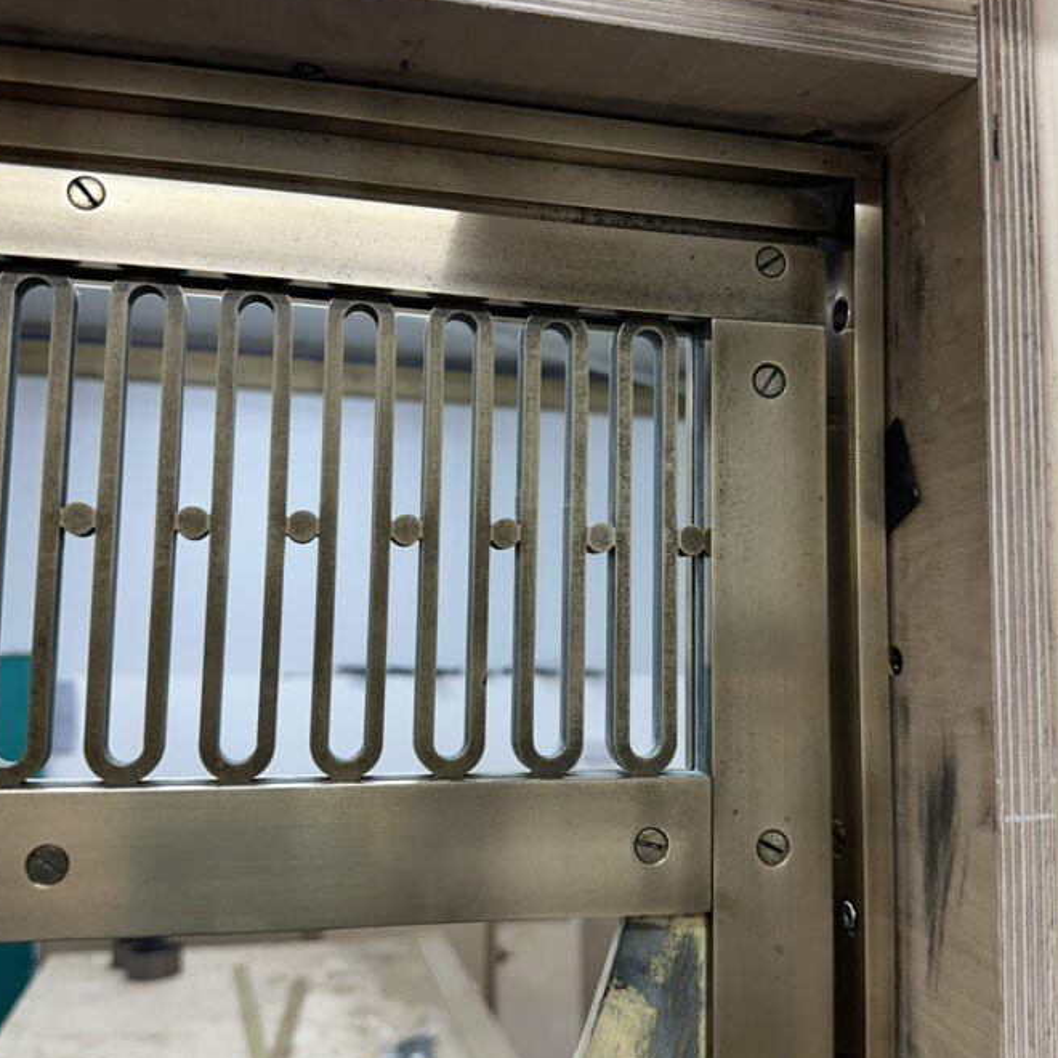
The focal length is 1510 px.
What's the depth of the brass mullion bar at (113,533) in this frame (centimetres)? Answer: 43.9 centimetres
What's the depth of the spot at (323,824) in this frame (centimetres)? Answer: 43.9 centimetres
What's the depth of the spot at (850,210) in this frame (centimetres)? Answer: 49.3 centimetres
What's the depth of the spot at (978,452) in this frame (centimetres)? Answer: 43.2 centimetres
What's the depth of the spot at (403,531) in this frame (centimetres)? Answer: 46.1 centimetres
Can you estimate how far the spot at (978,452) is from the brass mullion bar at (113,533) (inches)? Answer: 9.9 inches
